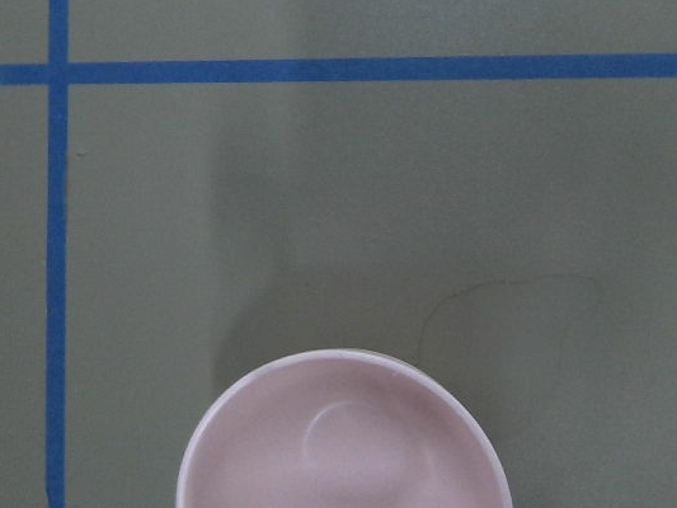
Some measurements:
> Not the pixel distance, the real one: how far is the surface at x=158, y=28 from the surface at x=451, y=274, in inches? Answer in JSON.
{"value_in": 6.9}
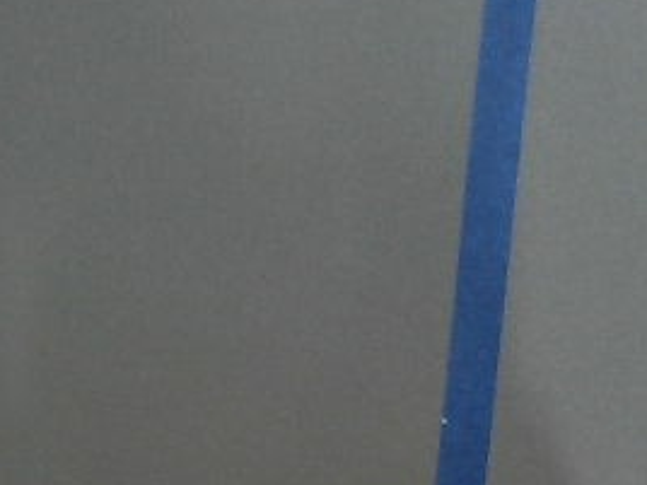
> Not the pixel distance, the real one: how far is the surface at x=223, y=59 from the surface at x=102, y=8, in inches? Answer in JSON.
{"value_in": 1.1}
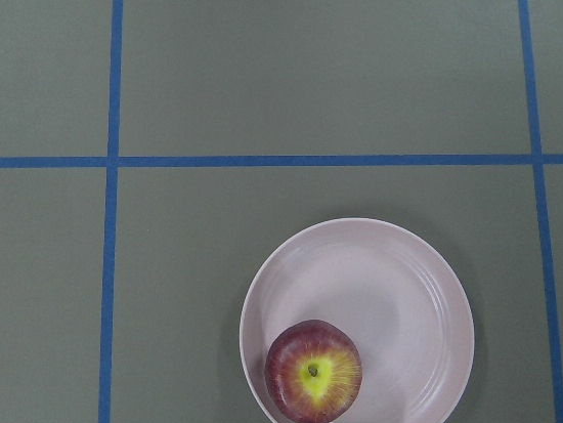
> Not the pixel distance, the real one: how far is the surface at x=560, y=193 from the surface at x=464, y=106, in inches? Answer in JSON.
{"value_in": 4.8}
